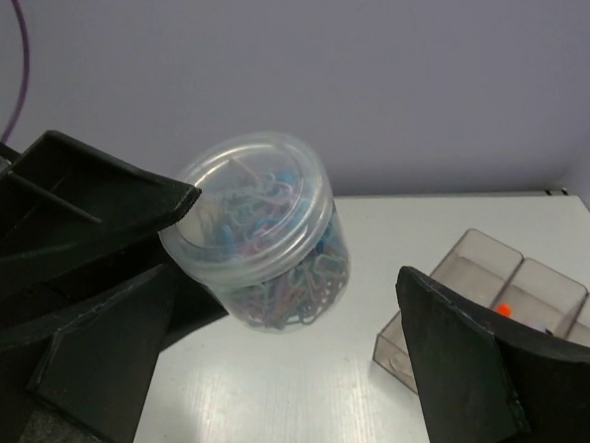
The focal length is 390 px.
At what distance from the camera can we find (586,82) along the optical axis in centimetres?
57.7

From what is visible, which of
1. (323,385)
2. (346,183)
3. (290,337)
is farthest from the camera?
(346,183)

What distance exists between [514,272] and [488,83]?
0.924 ft

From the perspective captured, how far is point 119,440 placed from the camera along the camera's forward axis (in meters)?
0.10

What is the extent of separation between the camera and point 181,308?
0.17 metres

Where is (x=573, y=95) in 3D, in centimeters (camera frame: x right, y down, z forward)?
(42.8, -19.4, 59.2)

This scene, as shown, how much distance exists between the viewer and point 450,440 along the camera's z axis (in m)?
0.10

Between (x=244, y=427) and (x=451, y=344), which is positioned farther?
(x=244, y=427)

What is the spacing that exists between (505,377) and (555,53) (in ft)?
2.10

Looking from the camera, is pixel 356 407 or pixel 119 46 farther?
pixel 119 46

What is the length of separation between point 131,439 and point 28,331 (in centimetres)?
5.0

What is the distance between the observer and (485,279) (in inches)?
21.83

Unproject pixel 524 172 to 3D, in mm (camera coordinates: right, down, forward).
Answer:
(415, -88, 698)

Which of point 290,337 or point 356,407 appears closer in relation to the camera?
point 356,407

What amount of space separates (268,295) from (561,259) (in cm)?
60.6

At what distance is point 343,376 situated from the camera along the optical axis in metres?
0.47

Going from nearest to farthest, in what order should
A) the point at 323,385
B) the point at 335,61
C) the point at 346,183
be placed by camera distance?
the point at 323,385, the point at 335,61, the point at 346,183

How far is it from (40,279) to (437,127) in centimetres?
61.7

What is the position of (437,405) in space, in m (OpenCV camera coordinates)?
(0.039, 0.050, 0.104)

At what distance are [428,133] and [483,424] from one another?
61.9 cm

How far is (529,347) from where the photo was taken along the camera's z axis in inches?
2.79

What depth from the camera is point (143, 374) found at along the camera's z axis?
0.12 metres

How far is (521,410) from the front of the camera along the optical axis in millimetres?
64
